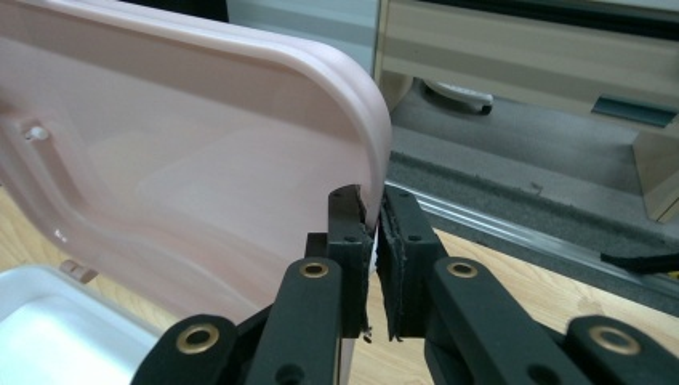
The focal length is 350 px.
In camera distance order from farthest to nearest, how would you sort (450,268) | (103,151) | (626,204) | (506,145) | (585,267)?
(506,145) → (626,204) → (585,267) → (103,151) → (450,268)

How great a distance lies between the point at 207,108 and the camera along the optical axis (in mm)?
161

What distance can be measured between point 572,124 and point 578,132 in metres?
0.07

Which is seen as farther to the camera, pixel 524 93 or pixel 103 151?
pixel 524 93

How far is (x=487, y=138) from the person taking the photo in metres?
1.64

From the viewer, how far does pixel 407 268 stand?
79 millimetres

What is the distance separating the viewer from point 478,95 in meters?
1.76

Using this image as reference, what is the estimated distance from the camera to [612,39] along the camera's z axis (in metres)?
1.04

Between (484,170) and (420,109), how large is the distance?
0.53 meters

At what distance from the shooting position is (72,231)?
0.23 m

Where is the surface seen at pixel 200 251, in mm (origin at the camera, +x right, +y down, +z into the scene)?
(-84, 36, 211)

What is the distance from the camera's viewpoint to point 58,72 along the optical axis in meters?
0.19

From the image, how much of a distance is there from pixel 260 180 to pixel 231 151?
1.9 centimetres

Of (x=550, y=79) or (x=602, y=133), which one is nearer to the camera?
(x=550, y=79)

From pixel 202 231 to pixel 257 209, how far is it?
4.9 cm

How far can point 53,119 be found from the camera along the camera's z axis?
21.0 cm

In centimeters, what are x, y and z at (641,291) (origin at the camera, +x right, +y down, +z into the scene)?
(91.1, 29.8, 104.1)

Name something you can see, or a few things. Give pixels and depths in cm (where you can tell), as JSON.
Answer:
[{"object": "lid", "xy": [175, 161], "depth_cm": 18.7}, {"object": "tray", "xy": [55, 329]}]
